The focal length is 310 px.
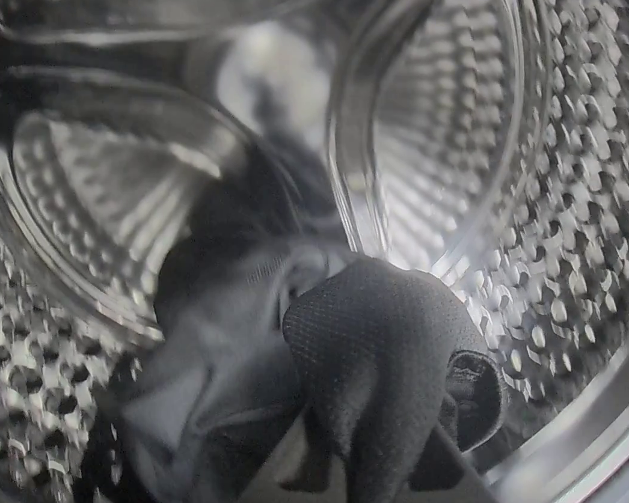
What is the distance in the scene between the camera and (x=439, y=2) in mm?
185

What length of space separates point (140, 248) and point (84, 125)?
102 millimetres

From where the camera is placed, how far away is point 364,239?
0.244 meters

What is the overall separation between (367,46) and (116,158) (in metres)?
0.199

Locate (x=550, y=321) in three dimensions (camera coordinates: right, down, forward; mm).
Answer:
(182, 61, 203)

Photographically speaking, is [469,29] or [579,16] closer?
[579,16]

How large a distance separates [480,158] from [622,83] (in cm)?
14.8

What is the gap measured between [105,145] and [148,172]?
40 mm

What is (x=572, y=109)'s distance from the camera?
19.2 centimetres

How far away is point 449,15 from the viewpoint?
0.646ft

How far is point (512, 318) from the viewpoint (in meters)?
0.235

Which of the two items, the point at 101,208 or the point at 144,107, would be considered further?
the point at 101,208

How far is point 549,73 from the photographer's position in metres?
0.204

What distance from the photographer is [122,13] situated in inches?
5.97

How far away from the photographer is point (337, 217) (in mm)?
229

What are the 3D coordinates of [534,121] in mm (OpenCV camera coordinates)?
(207, -120, 234)

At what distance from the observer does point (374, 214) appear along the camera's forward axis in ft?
0.782

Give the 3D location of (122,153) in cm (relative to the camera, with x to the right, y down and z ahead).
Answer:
(-14.5, -6.8, 20.9)

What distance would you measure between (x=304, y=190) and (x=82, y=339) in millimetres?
206

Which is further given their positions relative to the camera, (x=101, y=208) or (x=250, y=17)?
(x=101, y=208)

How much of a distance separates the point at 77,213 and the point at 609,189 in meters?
0.411
